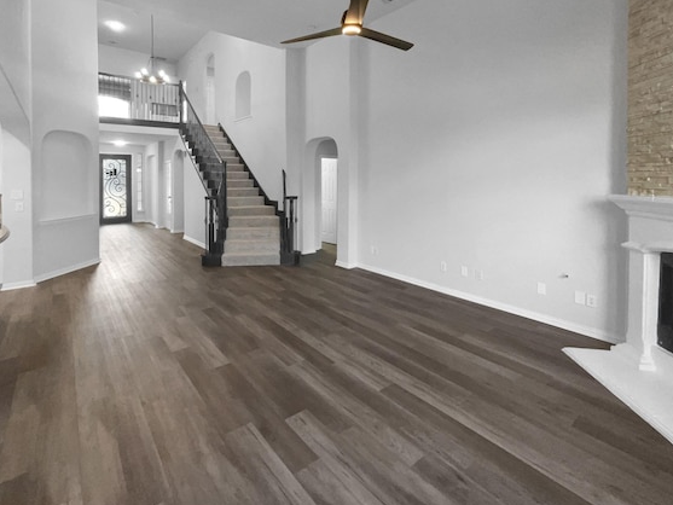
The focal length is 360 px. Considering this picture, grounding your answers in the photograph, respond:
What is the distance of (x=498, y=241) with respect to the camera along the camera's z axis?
14.3 feet

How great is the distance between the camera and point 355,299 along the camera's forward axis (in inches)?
188

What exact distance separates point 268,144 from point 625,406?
7.14 m

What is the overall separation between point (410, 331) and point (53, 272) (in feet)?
18.3

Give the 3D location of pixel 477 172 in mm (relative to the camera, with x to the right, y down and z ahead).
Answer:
(1723, -990, 4494)

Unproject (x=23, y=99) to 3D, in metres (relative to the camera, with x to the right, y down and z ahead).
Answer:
(-3.65, -1.78, 4.06)

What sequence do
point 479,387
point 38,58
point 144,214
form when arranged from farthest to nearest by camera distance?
point 144,214 → point 38,58 → point 479,387

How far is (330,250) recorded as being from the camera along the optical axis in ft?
26.9

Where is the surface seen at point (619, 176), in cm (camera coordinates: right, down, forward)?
(256, -69, 339)

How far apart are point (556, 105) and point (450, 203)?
1.58 meters

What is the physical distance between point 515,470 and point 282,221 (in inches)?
221

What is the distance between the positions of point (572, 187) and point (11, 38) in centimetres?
536

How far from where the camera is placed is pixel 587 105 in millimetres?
3505

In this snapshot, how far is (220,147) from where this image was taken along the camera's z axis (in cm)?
926

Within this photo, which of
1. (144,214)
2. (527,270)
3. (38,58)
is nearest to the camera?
(527,270)

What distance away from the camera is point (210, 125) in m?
11.2

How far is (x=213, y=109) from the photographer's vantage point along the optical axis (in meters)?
11.5

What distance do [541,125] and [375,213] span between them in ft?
8.94

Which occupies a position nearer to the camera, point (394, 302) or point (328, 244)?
point (394, 302)

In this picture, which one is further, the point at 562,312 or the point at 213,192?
the point at 213,192

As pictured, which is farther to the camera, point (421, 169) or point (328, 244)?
point (328, 244)

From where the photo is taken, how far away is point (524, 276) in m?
4.15

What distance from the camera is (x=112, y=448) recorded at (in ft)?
6.51
